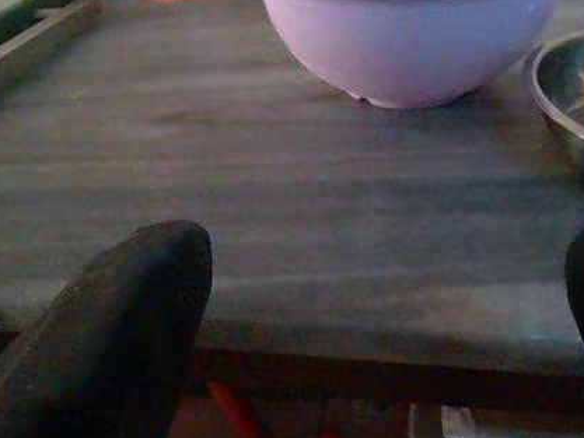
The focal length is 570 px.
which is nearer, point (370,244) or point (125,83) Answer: Point (370,244).
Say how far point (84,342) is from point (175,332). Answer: Approximately 2.2 cm.
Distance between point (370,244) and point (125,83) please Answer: Approximately 21.9 cm.
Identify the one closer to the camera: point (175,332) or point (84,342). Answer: Point (84,342).
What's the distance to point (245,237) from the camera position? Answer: Approximately 22.3 cm.
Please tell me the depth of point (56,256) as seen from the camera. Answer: Approximately 23.0 cm.
